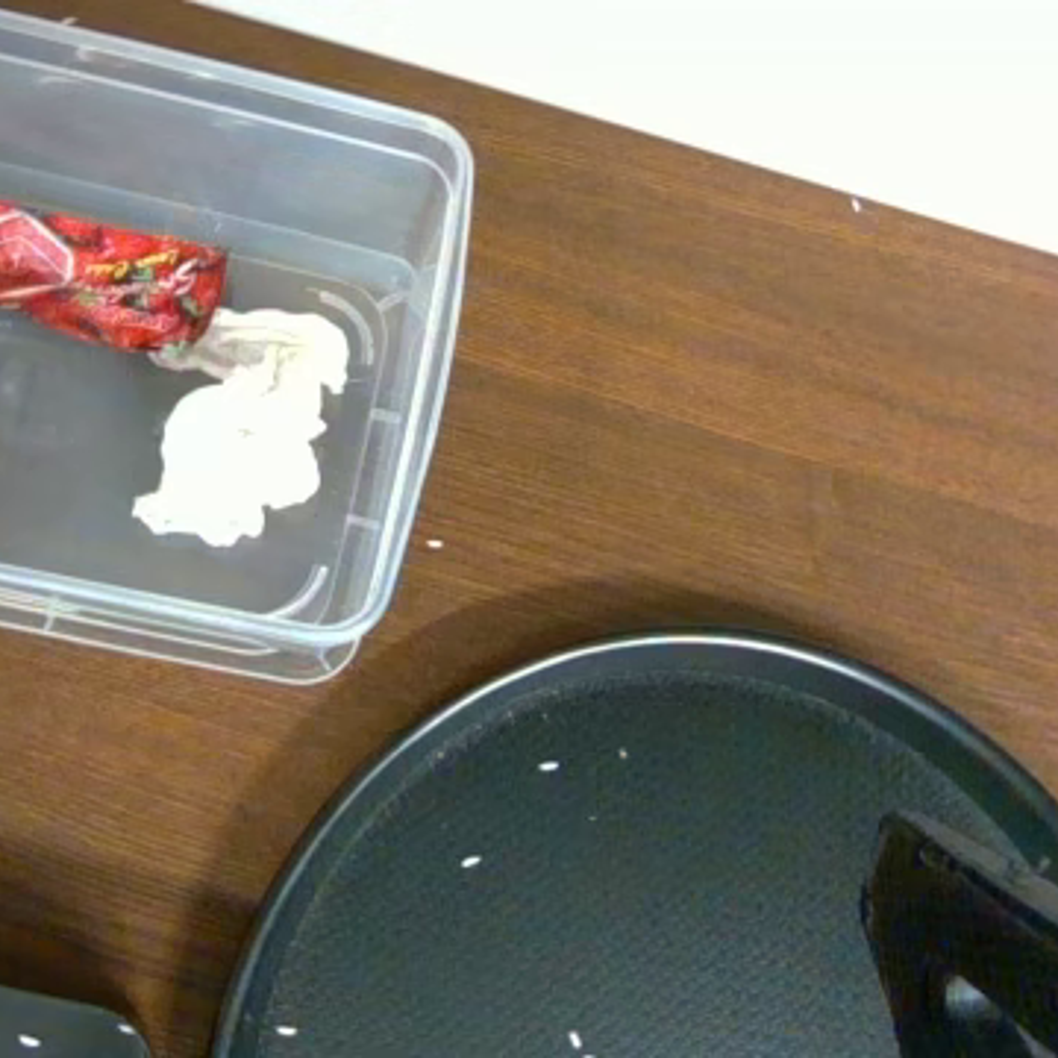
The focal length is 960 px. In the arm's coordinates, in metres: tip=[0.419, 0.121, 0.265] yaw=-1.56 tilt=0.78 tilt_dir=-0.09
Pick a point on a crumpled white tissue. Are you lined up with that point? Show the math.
Crumpled white tissue: pixel (239, 445)
Going straight down, the gripper lands at: (332, 849)
Gap right in the image: about -0.041 m
Gap up in the image: about 0.146 m
Image right, in the arm's axes = (cos(yaw), sin(yaw)) = (cos(-1.56), sin(-1.56)) = (0.011, -1.000)
Image up, in the arm's axes = (-sin(yaw), cos(yaw)) = (1.000, 0.011)
Move = gap right * image right + gap up * image up = -0.041 * (0.011, -1.000) + 0.146 * (1.000, 0.011) = (0.146, 0.043) m
New position = tip + move = (0.419, 0.121) + (0.146, 0.043) = (0.565, 0.164) m
Length of the move = sqrt(0.146^2 + 0.043^2) = 0.152 m
Lined up (within 0.02 m)? 0.152 >= 0.02, so no
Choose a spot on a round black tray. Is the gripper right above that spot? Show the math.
Round black tray: pixel (703, 880)
Going straight down, the gripper lands at: (332, 849)
Gap right in the image: about 0.143 m
Gap up in the image: about -0.010 m
Image right, in the arm's axes = (cos(yaw), sin(yaw)) = (cos(-1.56), sin(-1.56)) = (0.011, -1.000)
Image up, in the arm's axes = (-sin(yaw), cos(yaw)) = (1.000, 0.011)
Move = gap right * image right + gap up * image up = 0.143 * (0.011, -1.000) + (-0.010) * (1.000, 0.011) = (-0.008, -0.143) m
New position = tip + move = (0.419, 0.121) + (-0.008, -0.143) = (0.411, -0.022) m
Length of the move = sqrt((-0.008)^2 + (-0.143)^2) = 0.143 m
Lined up (within 0.02 m)? 0.143 >= 0.02, so no
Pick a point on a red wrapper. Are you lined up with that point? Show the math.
Red wrapper: pixel (57, 265)
Going straight down, the gripper lands at: (332, 849)
Gap right in the image: about -0.120 m
Gap up in the image: about 0.221 m
Image right, in the arm's axes = (cos(yaw), sin(yaw)) = (cos(-1.56), sin(-1.56)) = (0.011, -1.000)
Image up, in the arm's axes = (-sin(yaw), cos(yaw)) = (1.000, 0.011)
Move = gap right * image right + gap up * image up = -0.120 * (0.011, -1.000) + 0.221 * (1.000, 0.011) = (0.220, 0.122) m
New position = tip + move = (0.419, 0.121) + (0.220, 0.122) = (0.639, 0.243) m
Length of the move = sqrt(0.220^2 + 0.122^2) = 0.252 m
Lined up (within 0.02 m)? 0.252 >= 0.02, so no
